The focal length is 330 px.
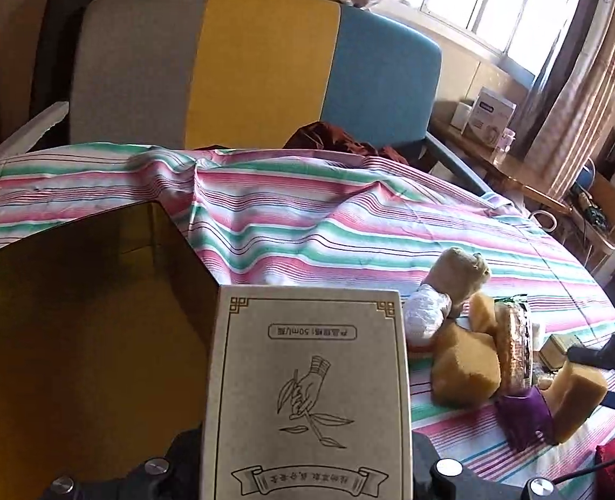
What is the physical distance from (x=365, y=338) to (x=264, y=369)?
0.029m

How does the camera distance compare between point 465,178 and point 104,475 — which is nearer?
point 104,475

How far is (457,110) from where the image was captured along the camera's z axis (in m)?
1.275

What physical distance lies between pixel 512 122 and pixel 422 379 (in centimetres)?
166.7

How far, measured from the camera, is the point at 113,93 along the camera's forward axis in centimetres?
75.1

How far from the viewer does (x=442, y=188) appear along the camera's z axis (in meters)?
0.610

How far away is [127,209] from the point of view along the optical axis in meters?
0.257

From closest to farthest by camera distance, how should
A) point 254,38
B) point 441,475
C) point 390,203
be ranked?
point 441,475 < point 390,203 < point 254,38

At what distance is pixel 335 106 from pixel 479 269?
2.531ft

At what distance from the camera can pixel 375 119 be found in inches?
38.01

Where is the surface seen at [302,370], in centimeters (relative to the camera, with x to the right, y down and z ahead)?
(-0.1, 3.1, 8.1)

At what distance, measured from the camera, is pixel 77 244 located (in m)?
0.242

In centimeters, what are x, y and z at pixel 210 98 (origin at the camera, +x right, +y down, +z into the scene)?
(-26.2, -43.5, 83.4)

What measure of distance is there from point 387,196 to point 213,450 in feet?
1.581

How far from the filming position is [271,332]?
0.087 metres

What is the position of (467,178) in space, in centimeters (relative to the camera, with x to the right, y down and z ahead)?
(44.4, -21.6, 84.7)

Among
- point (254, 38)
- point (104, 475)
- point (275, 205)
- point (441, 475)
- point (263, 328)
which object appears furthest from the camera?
point (254, 38)

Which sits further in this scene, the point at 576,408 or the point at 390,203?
the point at 390,203

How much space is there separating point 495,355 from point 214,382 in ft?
0.892

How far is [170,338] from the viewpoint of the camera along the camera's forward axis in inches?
8.96

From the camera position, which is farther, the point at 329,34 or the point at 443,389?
the point at 329,34

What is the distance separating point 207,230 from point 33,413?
8.61 inches

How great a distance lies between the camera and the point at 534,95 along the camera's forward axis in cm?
124.8
